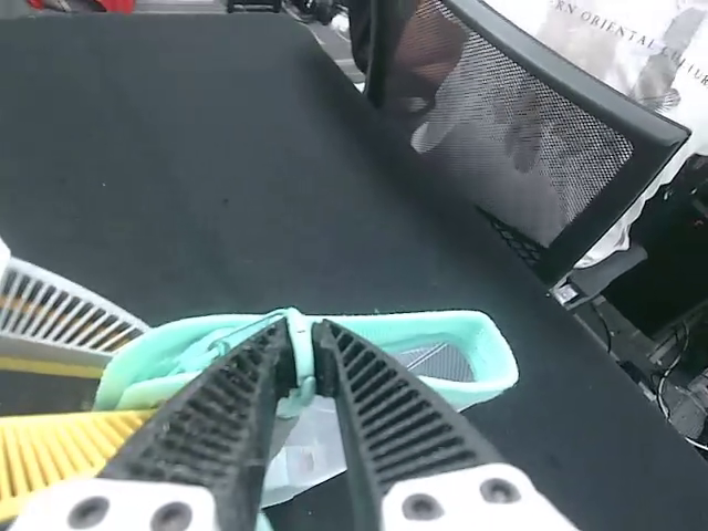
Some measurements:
### Need depth of the point at 323,506 from the camera. Answer in inches. Roughly is fine.
13

### Is the point at 129,76 less than 10 inches from the camera?
No.

### Which one is farther, camera-wise: the point at 344,194 or the point at 247,478?
point at 344,194

### What is the depth value of the point at 475,438 (inches)? Roughly is fine.
4

### depth of the point at 555,243
Answer in inches. Roughly is fine.
21

### Can you tell how far the point at 303,116 is from the camera (inches)? Roughly is fine.
23

